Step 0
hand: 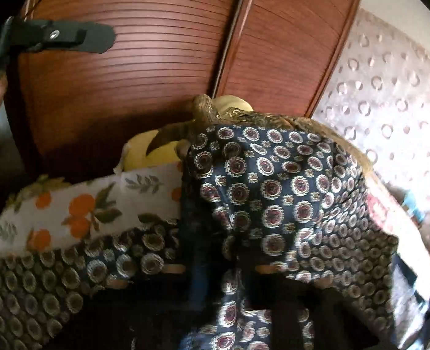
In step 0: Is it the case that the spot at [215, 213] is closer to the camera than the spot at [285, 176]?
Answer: Yes.
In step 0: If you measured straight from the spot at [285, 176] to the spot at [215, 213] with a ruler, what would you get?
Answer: ~5.9 centimetres.
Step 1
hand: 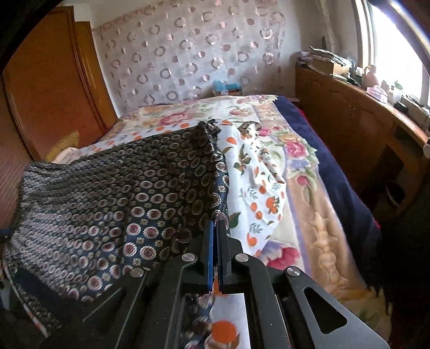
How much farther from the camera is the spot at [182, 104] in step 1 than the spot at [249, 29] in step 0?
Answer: 80.7 centimetres.
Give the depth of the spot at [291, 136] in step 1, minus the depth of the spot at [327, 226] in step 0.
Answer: 66.5 centimetres.
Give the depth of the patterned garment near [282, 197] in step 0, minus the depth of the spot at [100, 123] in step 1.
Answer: -101.4 centimetres.
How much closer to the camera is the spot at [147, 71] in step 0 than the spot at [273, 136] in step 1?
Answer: 30.3 centimetres.
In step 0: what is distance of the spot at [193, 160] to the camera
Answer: ~12.3 centimetres.
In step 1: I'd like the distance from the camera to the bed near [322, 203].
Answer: ~51.7 centimetres.
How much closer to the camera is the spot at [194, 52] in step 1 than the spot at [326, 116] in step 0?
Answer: 28.0 centimetres.
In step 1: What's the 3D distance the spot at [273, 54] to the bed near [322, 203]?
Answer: ~187.7 centimetres.
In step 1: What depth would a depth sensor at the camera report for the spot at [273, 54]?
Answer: ~145.4 centimetres.
